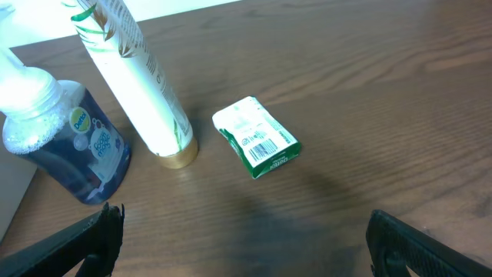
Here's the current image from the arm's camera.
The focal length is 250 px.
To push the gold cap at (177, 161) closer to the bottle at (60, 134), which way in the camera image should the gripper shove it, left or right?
left
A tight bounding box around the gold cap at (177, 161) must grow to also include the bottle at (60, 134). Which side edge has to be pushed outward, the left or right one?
left
